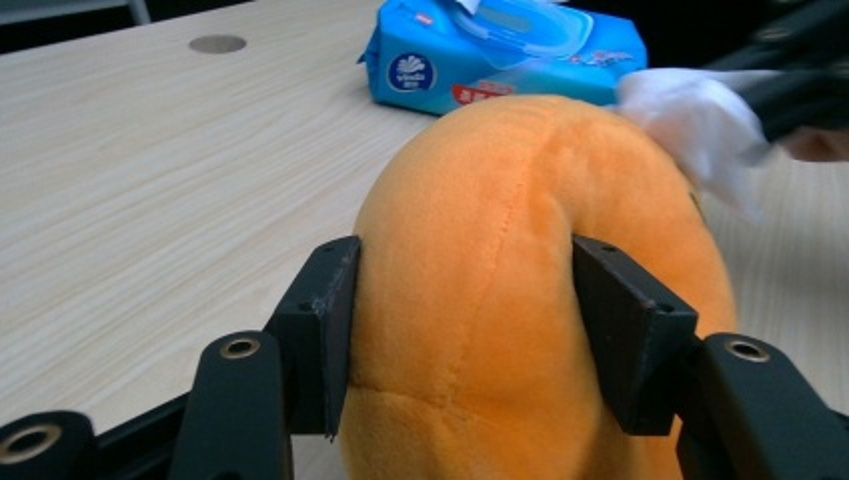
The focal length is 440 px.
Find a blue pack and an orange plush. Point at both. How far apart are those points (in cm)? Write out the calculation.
Blue pack: pixel (449, 57), depth ≈ 29.6 cm
Orange plush: pixel (529, 171), depth ≈ 9.2 cm
Gap across the image ≈ 11.0 cm
Depth gap = 29.6 − 9.2 = 20.4 cm
Total distance = √(gap across the image² + depth gap²) = √(11.0² + 20.4²) = 23.2 cm
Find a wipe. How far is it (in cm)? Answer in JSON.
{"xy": [681, 103], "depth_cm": 12.3}
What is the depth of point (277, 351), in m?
0.065
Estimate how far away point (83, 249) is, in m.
0.203
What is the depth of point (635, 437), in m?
0.083
